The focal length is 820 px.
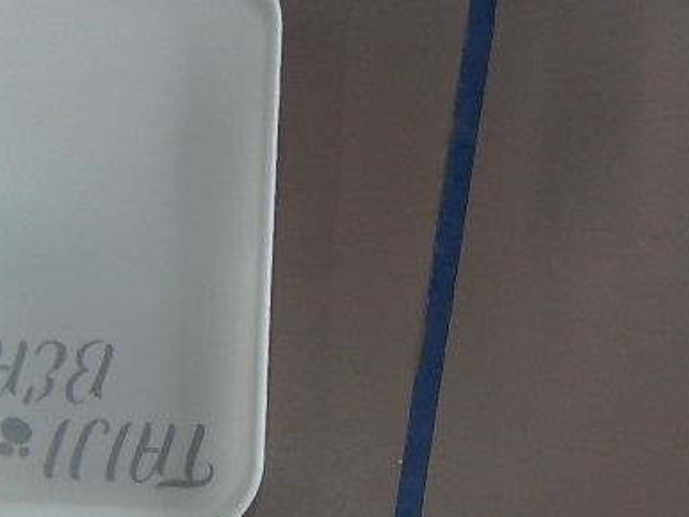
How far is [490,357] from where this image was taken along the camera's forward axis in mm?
317

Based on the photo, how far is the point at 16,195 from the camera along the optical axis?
0.307 meters

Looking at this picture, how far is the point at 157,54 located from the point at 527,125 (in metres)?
0.140

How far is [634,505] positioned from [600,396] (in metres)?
0.047

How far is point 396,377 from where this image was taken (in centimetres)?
31.7

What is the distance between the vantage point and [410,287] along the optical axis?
1.031 ft

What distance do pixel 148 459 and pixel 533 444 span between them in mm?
149

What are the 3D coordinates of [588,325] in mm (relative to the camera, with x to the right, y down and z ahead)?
(95, 26, 317)

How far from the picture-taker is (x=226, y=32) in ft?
0.993

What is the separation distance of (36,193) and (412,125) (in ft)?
0.464

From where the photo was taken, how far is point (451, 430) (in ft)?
1.048

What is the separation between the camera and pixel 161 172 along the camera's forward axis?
0.307 meters

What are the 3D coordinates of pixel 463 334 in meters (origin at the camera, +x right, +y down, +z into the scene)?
(0.046, 0.029, 0.316)

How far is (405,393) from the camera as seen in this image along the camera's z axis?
318 millimetres

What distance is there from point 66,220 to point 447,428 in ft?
0.540

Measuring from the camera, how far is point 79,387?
31.3 centimetres

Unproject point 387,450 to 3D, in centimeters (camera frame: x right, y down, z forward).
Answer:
(1.7, 7.5, 31.9)

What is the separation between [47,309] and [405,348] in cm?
13.6
